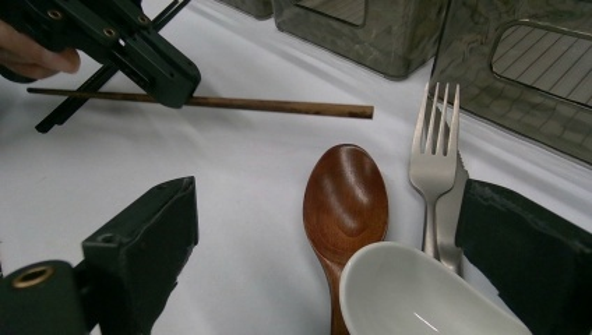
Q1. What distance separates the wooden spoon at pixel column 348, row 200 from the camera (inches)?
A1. Estimated at 5.7 in.

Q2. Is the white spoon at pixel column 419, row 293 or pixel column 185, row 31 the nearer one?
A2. The white spoon at pixel column 419, row 293.

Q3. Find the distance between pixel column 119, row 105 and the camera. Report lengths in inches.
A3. 9.7 in or so.

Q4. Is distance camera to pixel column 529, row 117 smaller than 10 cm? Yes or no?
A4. no

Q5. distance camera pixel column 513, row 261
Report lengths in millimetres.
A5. It's roughly 69 mm from the lens.

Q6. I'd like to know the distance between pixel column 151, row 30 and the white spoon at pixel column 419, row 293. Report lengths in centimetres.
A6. Somewhere around 19.4 cm.

